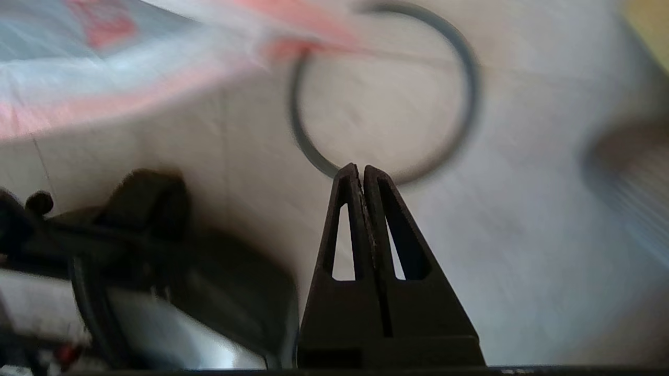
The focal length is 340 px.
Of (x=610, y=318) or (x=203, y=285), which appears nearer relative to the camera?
(x=203, y=285)

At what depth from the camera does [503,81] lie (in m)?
0.43

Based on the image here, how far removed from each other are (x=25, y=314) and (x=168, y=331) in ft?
0.49

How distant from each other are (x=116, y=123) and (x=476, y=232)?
0.58m

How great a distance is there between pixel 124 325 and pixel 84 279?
2.70 inches

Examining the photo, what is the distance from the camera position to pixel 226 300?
39.8cm

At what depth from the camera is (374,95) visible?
457mm

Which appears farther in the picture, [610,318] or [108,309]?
[610,318]

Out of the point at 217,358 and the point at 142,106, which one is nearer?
the point at 217,358

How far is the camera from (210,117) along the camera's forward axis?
1.566 feet

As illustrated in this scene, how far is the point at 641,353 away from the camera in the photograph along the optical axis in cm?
60.9

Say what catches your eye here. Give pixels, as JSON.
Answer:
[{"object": "hoop", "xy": [293, 117]}]

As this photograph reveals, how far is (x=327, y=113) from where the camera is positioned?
473 mm

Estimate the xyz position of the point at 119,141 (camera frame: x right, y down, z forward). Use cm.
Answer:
(-32.5, -7.1, 50.0)

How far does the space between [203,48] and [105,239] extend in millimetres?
261

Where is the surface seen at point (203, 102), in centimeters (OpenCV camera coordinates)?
(-18.5, -12.1, 46.7)

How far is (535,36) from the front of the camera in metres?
0.40

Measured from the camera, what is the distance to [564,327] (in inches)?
24.00
